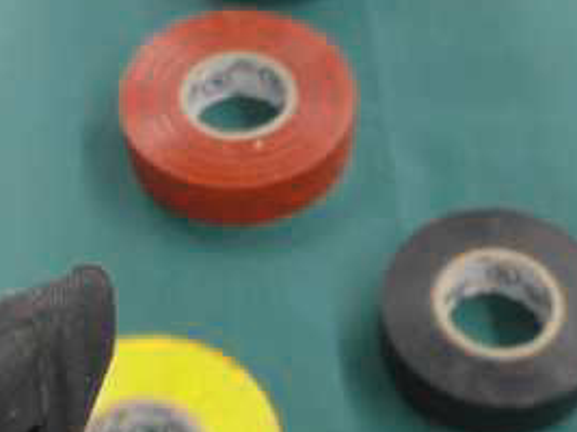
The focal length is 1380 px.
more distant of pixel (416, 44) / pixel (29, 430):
pixel (416, 44)
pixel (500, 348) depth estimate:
40.8cm
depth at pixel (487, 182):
44.6cm
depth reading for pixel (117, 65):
47.5cm
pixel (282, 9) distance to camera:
49.3cm
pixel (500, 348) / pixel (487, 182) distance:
6.3cm
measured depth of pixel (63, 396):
14.7cm
